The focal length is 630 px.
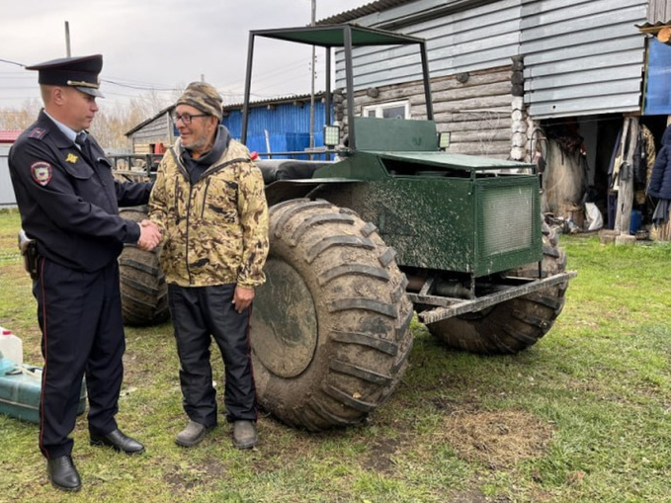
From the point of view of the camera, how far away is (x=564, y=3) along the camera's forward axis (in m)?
10.4

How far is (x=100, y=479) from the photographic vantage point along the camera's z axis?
307cm

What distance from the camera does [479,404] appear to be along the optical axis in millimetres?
3973

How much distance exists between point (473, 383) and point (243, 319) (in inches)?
71.9

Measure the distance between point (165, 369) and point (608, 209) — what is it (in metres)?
9.32

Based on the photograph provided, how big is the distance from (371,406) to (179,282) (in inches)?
47.3

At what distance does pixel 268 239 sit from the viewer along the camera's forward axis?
340 centimetres

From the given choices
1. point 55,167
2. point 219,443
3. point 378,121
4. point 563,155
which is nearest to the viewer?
point 55,167

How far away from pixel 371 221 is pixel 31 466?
7.61ft

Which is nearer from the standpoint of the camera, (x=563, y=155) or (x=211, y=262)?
(x=211, y=262)

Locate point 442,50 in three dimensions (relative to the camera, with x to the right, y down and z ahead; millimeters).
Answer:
(2111, -3969, 12389)

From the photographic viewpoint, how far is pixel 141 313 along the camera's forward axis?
5.45 meters

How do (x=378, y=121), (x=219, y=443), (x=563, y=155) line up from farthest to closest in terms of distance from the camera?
(x=563, y=155), (x=378, y=121), (x=219, y=443)

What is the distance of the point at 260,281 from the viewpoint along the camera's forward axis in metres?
3.26

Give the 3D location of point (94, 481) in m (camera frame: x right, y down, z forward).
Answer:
(-1.17, 1.12, 3.05)

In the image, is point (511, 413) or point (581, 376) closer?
point (511, 413)

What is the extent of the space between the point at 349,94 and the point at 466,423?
214 centimetres

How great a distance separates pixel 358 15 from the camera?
13755 mm

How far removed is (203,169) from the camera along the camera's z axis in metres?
3.28

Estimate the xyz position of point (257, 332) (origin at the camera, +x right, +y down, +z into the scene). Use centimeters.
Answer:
(-46, 48, 371)

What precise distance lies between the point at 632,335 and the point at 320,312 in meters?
3.45

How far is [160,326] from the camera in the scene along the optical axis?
5.73 meters

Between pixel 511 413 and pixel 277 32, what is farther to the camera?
pixel 277 32
